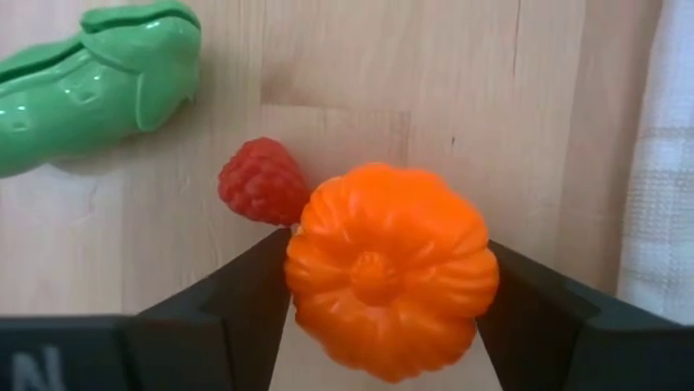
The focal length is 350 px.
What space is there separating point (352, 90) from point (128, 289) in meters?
0.103

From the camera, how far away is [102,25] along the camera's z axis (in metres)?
0.088

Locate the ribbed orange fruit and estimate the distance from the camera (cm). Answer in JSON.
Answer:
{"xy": [392, 284], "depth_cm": 7.8}

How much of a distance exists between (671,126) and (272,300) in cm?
11.3

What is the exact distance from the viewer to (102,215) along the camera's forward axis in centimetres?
12.2

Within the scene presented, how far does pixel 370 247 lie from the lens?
79 mm

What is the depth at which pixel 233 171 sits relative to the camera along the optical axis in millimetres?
97

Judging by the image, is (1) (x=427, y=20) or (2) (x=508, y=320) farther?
(1) (x=427, y=20)

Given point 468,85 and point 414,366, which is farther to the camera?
point 468,85

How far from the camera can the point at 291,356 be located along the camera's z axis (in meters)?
0.115

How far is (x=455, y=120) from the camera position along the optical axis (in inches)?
4.27

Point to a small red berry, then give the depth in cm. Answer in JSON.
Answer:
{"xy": [262, 180], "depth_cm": 9.7}

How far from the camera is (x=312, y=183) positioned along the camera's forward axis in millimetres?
114

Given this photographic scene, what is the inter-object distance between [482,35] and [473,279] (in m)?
0.076

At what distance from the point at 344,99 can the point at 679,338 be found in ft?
0.307

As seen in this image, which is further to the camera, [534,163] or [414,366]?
[534,163]

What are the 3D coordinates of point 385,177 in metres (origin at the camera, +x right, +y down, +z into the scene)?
(0.009, -0.003, 0.082)

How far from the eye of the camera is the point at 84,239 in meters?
0.123

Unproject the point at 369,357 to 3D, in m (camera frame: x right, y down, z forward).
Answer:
(0.005, 0.036, 0.077)
